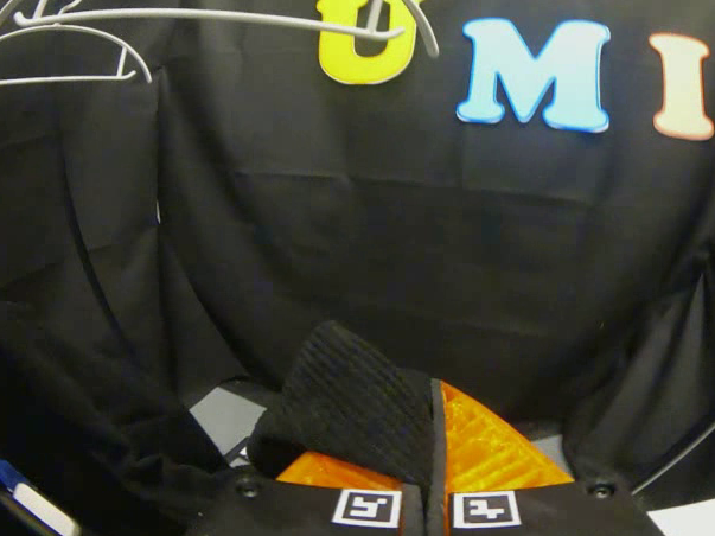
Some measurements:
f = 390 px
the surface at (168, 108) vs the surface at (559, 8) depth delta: 33.7 centimetres
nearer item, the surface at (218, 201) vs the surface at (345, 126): the surface at (345, 126)
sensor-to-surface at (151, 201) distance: 90.2 centimetres
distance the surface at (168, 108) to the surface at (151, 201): 30.5 centimetres
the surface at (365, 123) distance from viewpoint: 78.7 centimetres
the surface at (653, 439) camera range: 66.6 centimetres
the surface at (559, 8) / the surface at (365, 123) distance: 55.9 centimetres
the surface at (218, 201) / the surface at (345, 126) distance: 40.5 centimetres
